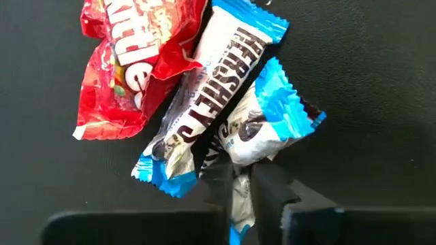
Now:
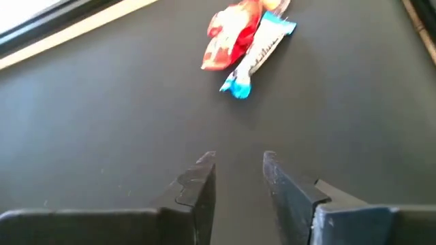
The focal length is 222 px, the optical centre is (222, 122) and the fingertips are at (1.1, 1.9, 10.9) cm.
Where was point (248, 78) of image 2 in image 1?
[188, 158]
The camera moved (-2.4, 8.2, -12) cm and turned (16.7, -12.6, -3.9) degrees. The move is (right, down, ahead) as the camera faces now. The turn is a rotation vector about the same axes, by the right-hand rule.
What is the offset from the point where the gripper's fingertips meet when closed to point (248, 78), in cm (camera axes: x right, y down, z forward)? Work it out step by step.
Same point in image 1: (188, 158)
Lens distortion: small
With the camera's turn undone = (188, 158) rotated by (-16.7, 12.6, 3.9) degrees = (232, 228)
Disparity in y = 228 - 78 = 150 px
Pixels from centre = 228 - 122 = 106 px
Depth = (focal length * move down - pixels from centre * move ahead) / disparity = (222 * 8.2 - 106 * (-12)) / 150 = (1820.4 - (-1272)) / 150 = 3092.4 / 150 = 20.6 cm
Right of the camera = (x - centre x) * depth / focal length = (248 - 222) * 20.6 / 222 = 2.4 cm
Down from the camera = (y - centre y) * depth / focal length = (78 - 122) * 20.6 / 222 = -4.1 cm
Offset = (right, down, depth) - fingertips = (2.4, -4.1, 20.6) - (1.1, 1.9, 10.9) = (1.3, -6.0, 9.7) cm
Would the fingertips close on that exact spot? no
